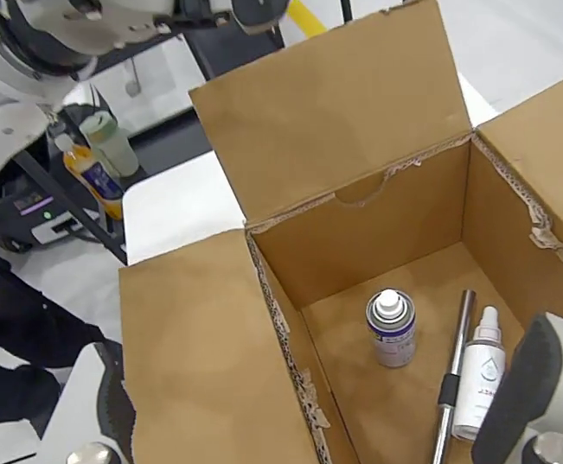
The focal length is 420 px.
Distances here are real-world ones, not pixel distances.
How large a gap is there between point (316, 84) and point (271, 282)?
0.183 m

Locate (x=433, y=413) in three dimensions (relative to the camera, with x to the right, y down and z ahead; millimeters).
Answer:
(149, 182, 381)

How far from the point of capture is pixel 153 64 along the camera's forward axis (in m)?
2.234

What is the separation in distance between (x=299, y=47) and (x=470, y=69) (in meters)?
1.604

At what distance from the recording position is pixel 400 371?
41.6 centimetres

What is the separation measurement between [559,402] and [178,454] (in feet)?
0.904

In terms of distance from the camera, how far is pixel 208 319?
1.117ft

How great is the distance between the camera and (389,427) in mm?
386

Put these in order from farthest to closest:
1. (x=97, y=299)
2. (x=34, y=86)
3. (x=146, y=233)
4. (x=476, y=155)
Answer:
(x=97, y=299), (x=146, y=233), (x=476, y=155), (x=34, y=86)

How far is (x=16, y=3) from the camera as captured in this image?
0.255 m

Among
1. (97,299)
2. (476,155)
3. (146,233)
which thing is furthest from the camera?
(97,299)

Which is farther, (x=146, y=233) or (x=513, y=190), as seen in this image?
(x=146, y=233)

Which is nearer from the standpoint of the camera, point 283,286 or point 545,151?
point 545,151

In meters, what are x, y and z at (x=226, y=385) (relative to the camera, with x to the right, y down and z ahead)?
(-0.042, 0.115, 0.301)

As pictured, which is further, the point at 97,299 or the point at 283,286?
the point at 97,299

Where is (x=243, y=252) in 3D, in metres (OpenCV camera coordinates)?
(-0.035, 0.022, 0.378)

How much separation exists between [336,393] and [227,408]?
0.170 m

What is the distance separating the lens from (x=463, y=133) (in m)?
0.396

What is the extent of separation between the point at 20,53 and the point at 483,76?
69.51 inches

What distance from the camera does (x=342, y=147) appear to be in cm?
40.1

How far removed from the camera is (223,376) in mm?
306

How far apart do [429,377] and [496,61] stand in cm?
170.4

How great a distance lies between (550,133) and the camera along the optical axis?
0.349 m
